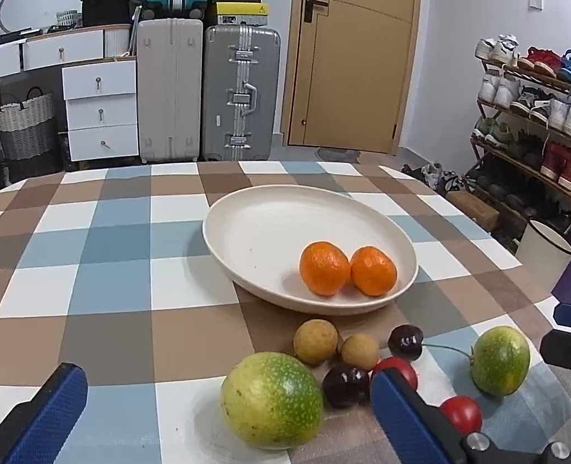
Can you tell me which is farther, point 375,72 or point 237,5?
point 375,72

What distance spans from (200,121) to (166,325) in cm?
166.8

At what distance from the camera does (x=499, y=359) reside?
211 mm

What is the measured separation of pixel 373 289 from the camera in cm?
30.2

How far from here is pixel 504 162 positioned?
1710 mm

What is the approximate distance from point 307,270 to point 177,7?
68.56 inches

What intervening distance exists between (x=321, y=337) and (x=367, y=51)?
2.915m

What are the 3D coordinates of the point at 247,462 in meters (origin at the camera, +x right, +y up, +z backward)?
(-0.017, -0.133, -0.164)

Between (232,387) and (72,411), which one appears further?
(232,387)

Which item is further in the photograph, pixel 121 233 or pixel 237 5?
pixel 237 5

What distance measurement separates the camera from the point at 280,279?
0.319 m

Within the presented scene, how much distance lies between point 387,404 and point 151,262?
0.914ft

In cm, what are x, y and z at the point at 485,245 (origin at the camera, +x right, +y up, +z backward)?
(31.9, -1.2, -47.5)

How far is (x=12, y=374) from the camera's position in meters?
0.171

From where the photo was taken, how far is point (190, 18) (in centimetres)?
151.2

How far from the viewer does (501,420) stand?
0.204 meters

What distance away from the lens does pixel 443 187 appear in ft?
6.780
